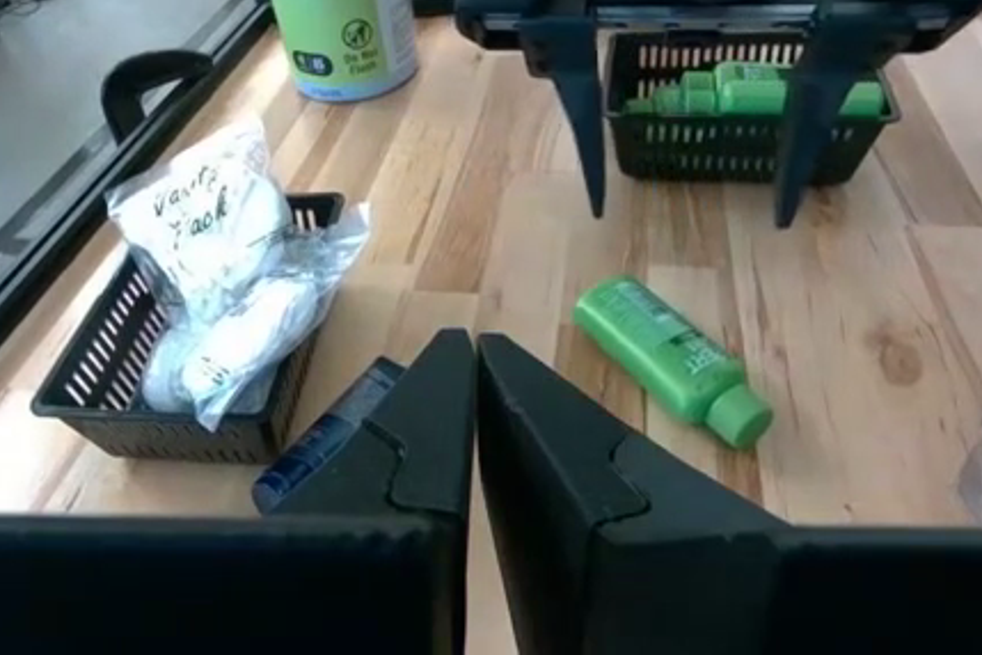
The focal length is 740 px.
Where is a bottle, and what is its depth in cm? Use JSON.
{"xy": [678, 365], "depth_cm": 32.6}
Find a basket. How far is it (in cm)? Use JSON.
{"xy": [88, 392], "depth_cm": 35.6}
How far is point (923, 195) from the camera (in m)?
0.421
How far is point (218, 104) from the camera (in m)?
0.654
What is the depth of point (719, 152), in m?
0.440
